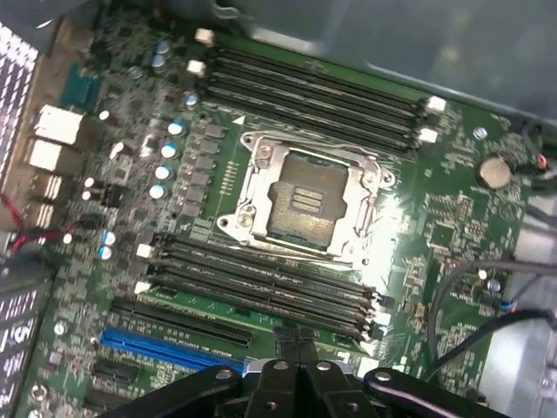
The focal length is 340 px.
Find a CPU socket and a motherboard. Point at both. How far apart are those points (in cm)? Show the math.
CPU socket: at (308, 193), depth ≈ 21.9 cm
Motherboard: at (267, 189), depth ≈ 21.3 cm
Difference across the image ≈ 2.6 cm
Depth difference = 21.9 - 21.3 = 0.6 cm
Total distance = √(difference across the image² + depth difference²) = √(2.6² + 0.6²) = 2.7 cm
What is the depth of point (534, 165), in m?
0.218
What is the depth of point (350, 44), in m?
0.203
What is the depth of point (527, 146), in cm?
22.6
